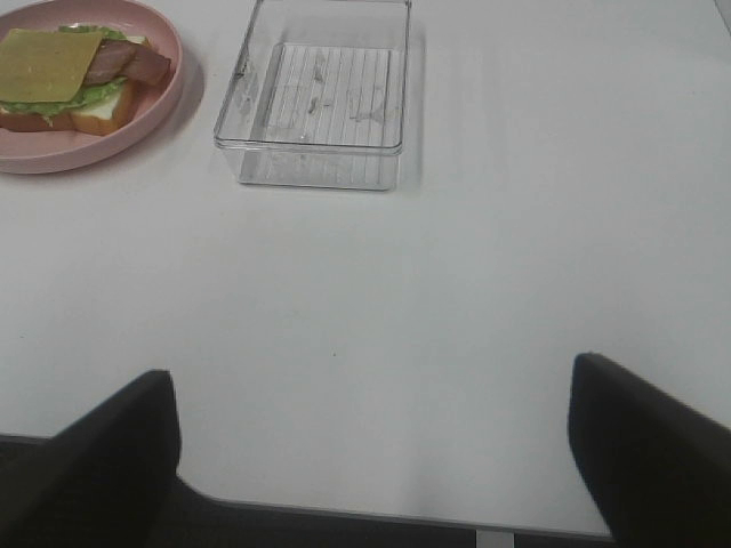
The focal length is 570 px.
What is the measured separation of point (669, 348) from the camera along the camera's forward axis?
0.35m

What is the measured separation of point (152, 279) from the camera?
0.38 meters

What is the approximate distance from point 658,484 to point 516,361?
260 millimetres

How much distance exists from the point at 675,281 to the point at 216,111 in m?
0.36

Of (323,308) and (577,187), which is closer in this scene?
(323,308)

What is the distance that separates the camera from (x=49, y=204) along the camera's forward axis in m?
0.42

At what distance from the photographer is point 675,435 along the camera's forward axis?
85 mm

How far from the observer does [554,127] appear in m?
0.46

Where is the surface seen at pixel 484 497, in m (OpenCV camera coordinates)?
(0.063, 0.129, 0.302)

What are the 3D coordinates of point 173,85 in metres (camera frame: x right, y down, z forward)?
(-0.152, -0.133, 0.455)

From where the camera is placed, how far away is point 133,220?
1.345ft

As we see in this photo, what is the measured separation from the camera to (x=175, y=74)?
461 mm

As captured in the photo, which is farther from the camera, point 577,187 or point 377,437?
point 577,187

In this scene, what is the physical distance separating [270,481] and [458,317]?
14.7 centimetres

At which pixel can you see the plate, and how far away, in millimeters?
(161,114), 451 millimeters

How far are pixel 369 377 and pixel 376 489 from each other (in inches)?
2.46

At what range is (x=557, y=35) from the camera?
52.2 cm

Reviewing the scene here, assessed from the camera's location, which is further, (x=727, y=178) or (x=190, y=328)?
(x=727, y=178)
